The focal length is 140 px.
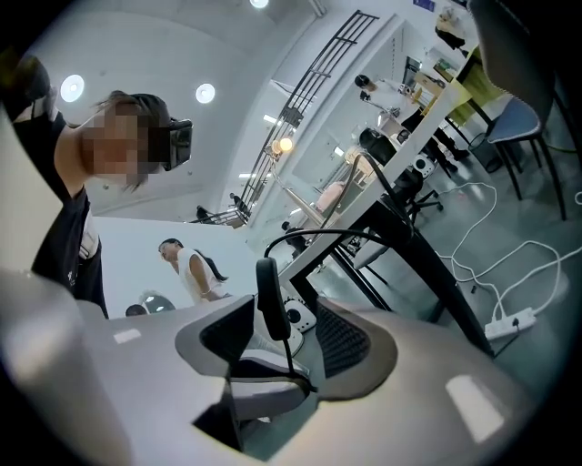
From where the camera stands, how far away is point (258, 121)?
4.247 metres

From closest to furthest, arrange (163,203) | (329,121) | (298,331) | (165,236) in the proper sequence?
1. (298,331)
2. (165,236)
3. (329,121)
4. (163,203)

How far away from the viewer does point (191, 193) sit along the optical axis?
189.86 inches

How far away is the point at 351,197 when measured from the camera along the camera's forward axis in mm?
558

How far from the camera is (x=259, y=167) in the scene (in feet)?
12.773

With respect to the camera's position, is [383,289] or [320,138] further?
[320,138]

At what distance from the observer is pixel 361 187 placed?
53.0 cm

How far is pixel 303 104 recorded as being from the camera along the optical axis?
280.7 cm

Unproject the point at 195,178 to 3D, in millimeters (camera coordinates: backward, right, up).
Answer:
(-4451, -3411, 1927)

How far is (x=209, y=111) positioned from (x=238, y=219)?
3703 millimetres

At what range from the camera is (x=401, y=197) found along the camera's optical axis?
1161 mm

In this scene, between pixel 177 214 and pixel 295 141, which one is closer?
pixel 295 141

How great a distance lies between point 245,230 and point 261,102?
174.72 inches

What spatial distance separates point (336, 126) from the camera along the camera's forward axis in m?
2.906

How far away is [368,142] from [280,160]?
2.417 m

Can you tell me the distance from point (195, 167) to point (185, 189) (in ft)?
3.421

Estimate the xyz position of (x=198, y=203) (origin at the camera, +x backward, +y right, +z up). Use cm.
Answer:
(-536.0, -384.6, 117.8)
